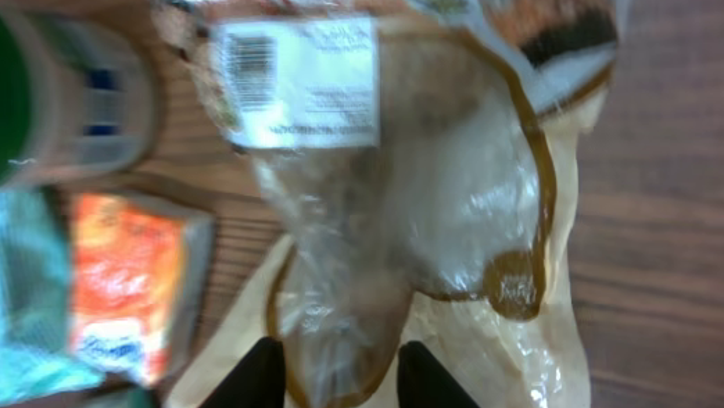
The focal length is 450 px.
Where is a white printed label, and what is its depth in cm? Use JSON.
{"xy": [296, 67], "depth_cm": 13.4}
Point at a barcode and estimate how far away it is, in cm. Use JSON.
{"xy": [248, 50], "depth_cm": 13.5}
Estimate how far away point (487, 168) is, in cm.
15.3
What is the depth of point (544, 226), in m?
0.154
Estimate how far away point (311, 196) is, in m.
0.146
